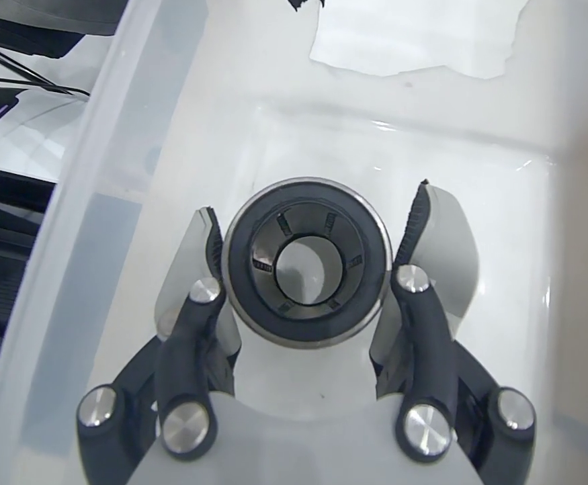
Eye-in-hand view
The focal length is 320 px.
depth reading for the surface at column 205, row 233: 4 inches
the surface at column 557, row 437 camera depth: 5 inches
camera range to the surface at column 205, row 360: 3 inches
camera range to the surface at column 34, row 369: 3 inches
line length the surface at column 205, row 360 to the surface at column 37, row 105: 22 inches
